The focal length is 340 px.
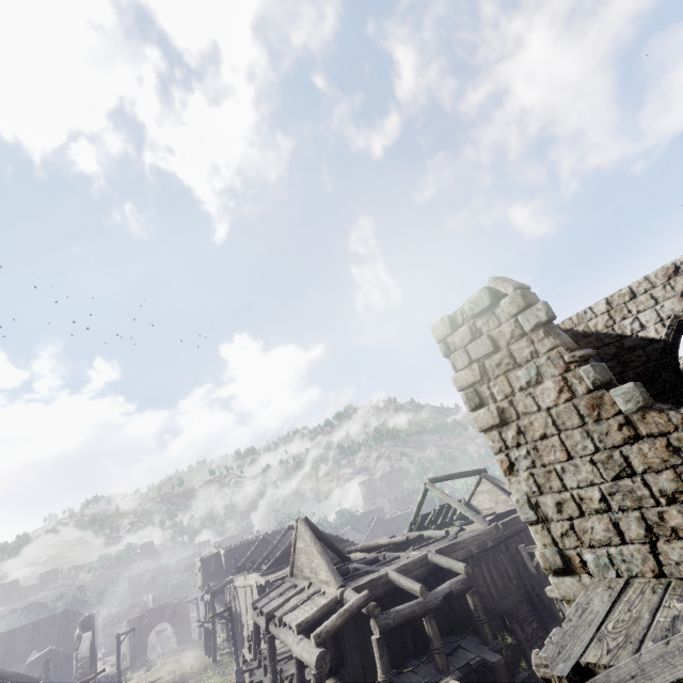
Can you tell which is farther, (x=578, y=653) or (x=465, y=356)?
(x=465, y=356)

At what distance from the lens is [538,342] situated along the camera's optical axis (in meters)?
5.89

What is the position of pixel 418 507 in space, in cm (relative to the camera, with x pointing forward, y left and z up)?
(2434, -552, -1183)

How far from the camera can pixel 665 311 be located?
8.73 m

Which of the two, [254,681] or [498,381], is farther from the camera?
[254,681]

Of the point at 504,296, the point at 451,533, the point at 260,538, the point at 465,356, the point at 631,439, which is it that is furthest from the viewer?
the point at 260,538

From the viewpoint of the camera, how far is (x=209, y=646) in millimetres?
32219

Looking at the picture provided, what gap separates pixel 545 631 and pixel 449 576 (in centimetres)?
543

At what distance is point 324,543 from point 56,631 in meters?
48.4

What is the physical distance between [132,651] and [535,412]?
63078 mm

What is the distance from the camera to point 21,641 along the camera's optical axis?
1625 inches

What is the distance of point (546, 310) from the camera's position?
5.76 meters

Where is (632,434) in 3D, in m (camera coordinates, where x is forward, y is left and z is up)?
(4.89, -4.16, -1.34)

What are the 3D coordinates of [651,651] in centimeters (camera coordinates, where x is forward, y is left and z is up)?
(328, -298, -298)

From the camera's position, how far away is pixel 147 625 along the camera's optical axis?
153 ft

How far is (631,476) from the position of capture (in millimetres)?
4887

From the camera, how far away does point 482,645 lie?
13414 millimetres

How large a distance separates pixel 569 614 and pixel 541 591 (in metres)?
14.8

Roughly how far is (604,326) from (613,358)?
3.04 feet

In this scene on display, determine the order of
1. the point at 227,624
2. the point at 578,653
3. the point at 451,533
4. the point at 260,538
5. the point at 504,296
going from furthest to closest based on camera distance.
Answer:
the point at 260,538 > the point at 227,624 > the point at 451,533 > the point at 504,296 > the point at 578,653

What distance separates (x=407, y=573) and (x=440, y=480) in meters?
9.21

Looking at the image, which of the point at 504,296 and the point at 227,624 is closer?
the point at 504,296

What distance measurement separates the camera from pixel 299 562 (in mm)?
19844
